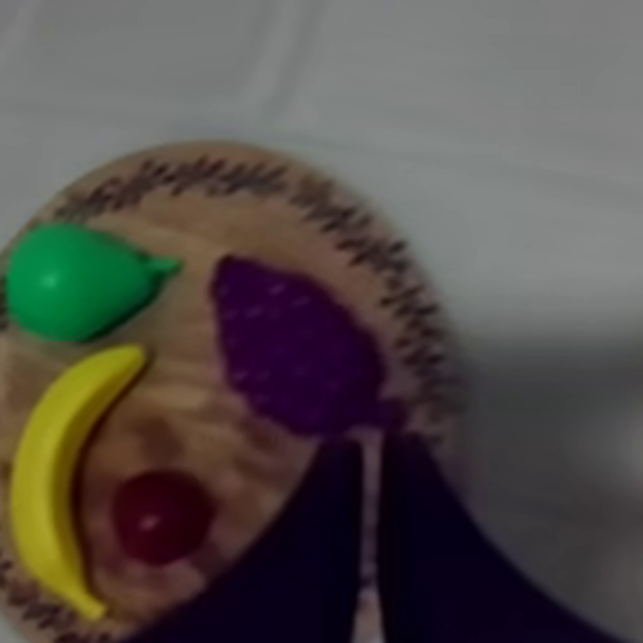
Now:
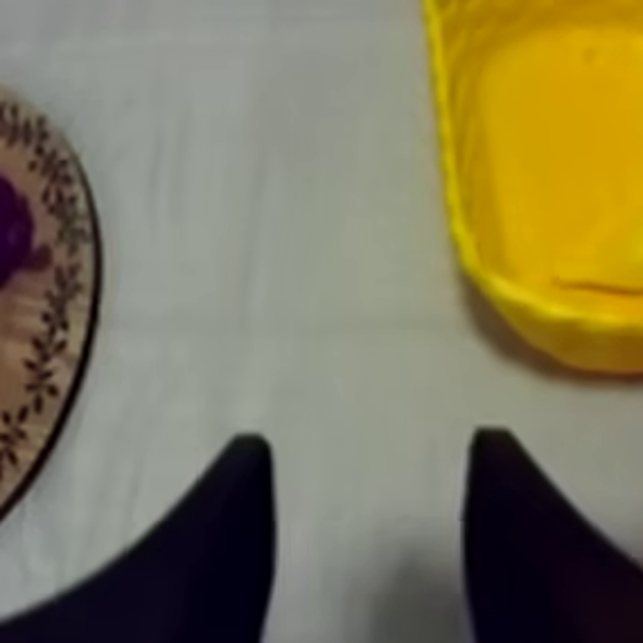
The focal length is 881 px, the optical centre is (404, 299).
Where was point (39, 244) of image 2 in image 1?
[390, 396]
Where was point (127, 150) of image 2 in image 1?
[492, 300]
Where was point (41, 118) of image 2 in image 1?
[399, 242]
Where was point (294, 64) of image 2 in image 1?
out of view
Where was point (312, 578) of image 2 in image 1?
out of view
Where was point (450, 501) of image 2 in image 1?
out of view
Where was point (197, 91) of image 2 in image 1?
[576, 246]
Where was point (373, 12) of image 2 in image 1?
out of view
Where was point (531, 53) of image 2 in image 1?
out of view
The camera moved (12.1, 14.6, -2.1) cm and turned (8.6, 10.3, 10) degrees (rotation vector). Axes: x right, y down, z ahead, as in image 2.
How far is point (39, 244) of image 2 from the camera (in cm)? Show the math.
In image 1: (390, 396)
Lens distortion: too large to triangulate
Estimated depth ≈ 42.9 cm
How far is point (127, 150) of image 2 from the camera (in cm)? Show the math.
In image 1: (492, 300)
Lens distortion: too large to triangulate
Estimated depth ≈ 45.6 cm
